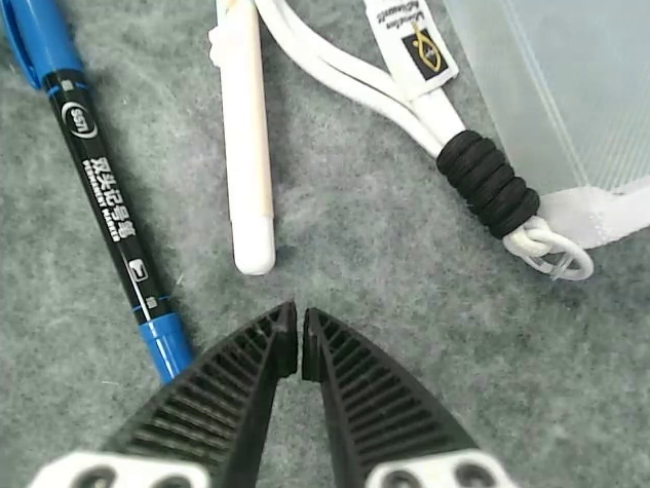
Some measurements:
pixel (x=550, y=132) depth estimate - 15.9 cm
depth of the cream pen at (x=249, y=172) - 14.5 cm
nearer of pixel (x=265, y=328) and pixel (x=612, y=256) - pixel (x=265, y=328)
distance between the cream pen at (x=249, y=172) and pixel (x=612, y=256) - 12.2 cm
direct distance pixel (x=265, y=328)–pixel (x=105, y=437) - 6.7 cm
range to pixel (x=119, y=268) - 14.1 cm
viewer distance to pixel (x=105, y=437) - 14.3 cm
